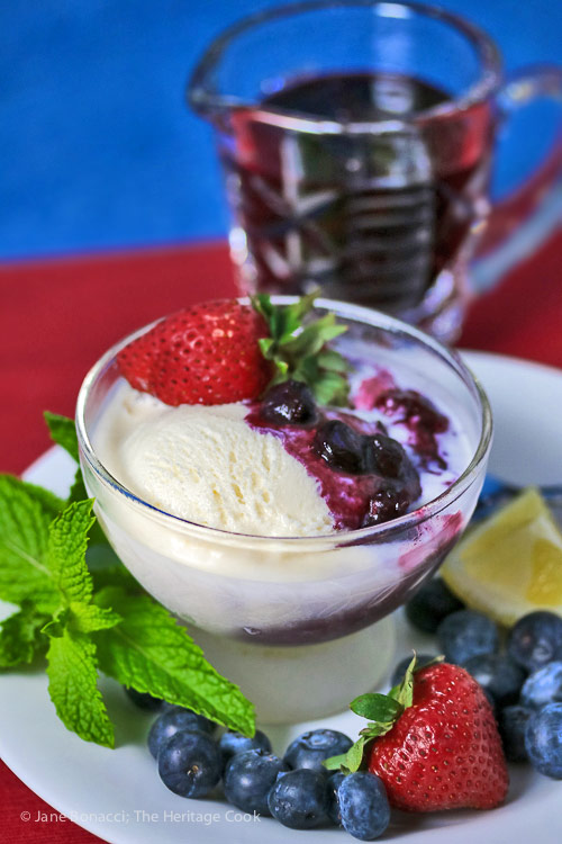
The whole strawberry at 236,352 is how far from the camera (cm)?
Roughly 38.0 cm
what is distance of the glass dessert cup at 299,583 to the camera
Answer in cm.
Roughly 34.2 cm
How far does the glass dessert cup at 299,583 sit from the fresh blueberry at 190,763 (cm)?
Roughly 4.6 cm
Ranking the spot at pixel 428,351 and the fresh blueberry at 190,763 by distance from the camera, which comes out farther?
The spot at pixel 428,351
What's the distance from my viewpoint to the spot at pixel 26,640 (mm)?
Roughly 378 mm
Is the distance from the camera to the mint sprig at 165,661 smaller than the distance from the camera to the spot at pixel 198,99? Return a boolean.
True
